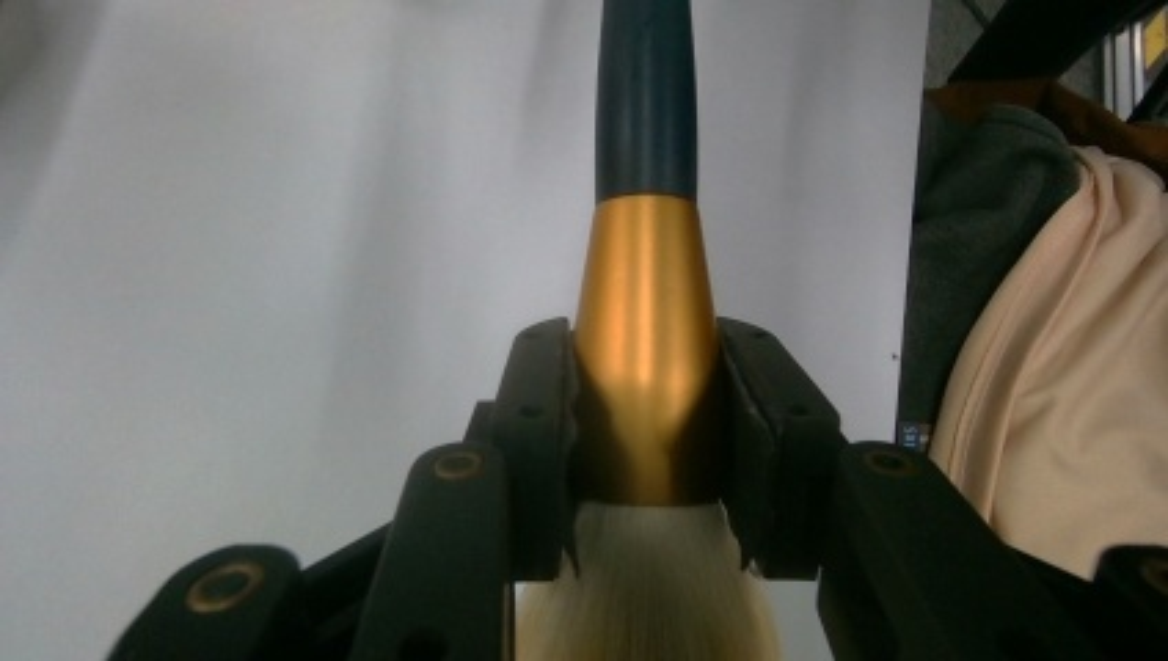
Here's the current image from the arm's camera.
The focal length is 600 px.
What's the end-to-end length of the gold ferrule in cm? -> 4
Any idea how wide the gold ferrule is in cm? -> 2
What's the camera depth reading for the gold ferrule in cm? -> 8
